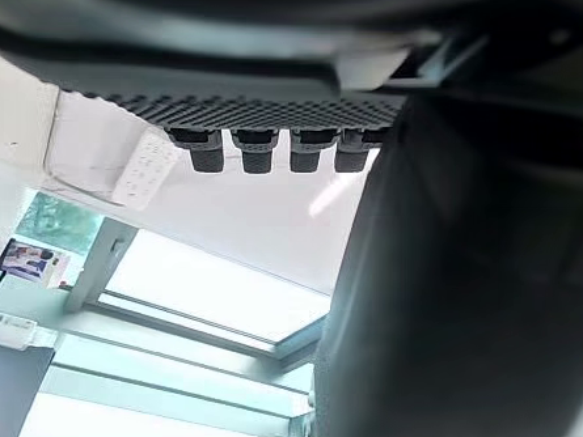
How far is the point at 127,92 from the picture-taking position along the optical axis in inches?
2.31

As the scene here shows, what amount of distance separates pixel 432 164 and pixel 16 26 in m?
0.055

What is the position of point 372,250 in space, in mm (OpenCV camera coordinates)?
(12, 5, 59)

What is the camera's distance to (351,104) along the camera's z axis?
63 mm

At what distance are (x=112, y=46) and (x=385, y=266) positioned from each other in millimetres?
47

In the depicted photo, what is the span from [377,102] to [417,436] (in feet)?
0.161

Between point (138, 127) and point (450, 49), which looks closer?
point (450, 49)

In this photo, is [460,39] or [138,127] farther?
[138,127]

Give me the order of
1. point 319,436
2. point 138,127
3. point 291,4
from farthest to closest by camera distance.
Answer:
point 138,127
point 319,436
point 291,4

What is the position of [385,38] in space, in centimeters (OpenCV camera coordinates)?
(1.1, -2.1, 4.8)

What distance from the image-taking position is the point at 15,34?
47mm

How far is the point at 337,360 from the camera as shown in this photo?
0.065m

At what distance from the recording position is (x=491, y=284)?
0.163 ft

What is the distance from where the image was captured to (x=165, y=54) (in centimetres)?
4.9

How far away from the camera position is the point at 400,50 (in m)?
0.050

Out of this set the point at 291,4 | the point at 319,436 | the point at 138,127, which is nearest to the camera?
the point at 291,4

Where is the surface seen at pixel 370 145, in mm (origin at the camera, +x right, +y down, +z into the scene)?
(23, -22, 118)

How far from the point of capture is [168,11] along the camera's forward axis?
0.144 ft

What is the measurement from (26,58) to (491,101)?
61mm

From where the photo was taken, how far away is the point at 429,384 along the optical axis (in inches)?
2.10

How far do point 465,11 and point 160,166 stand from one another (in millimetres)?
748

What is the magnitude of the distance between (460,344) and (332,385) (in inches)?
0.96

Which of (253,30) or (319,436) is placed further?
(319,436)
